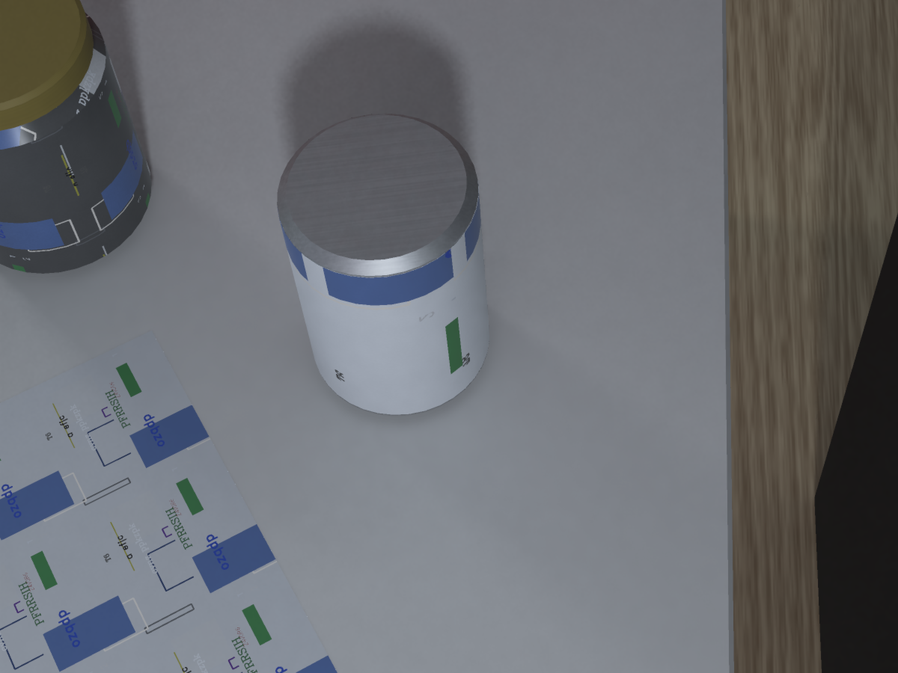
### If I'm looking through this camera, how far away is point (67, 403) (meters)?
Roughly 0.682 m from the viewpoint.

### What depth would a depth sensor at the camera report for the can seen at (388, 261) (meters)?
About 0.577 m.

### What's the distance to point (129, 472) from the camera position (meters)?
0.662 m or so.

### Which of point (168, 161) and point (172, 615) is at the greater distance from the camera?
That would be point (168, 161).

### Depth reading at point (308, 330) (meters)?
I'd say 0.653 m.

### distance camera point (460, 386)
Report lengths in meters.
0.664 m, roughly.

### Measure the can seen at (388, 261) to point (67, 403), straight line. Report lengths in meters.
Around 0.181 m.

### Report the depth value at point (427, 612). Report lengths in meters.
That's 0.623 m.

